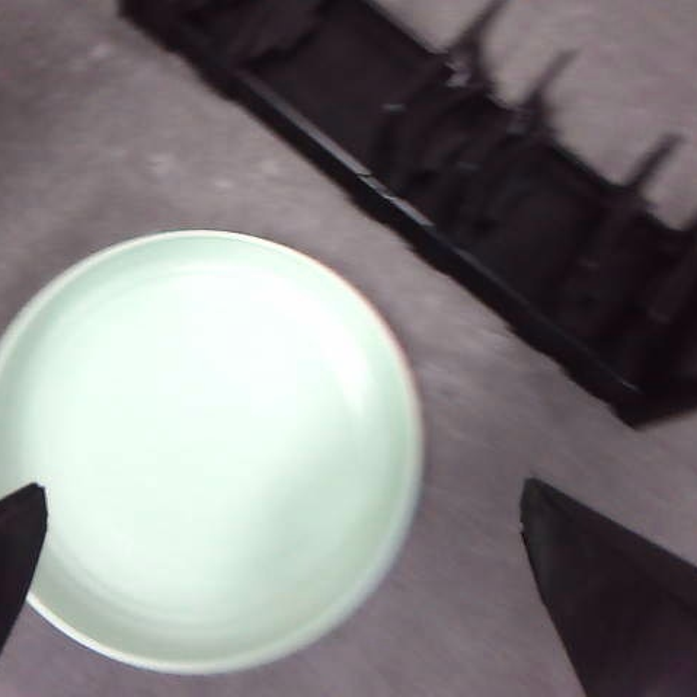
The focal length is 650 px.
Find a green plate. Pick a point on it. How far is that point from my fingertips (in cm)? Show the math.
Where the fingertips would meet: pixel (290, 503), depth ≈ 12.3 cm
Green plate: pixel (194, 450), depth ≈ 32.7 cm
Ahead = object depth - fingertip depth = 32.7 - 12.3 = 20.4 cm
Right of the fingertips ≈ -4.6 cm
Down from the fingertips ≈ 2.3 cm
Total distance = √(ahead² + right² + down²) = √(20.4² + (-4.6)² + 2.3²) = 21.0 cm
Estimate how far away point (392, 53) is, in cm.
41.3
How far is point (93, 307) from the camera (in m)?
0.324
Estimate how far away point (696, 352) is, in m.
0.337
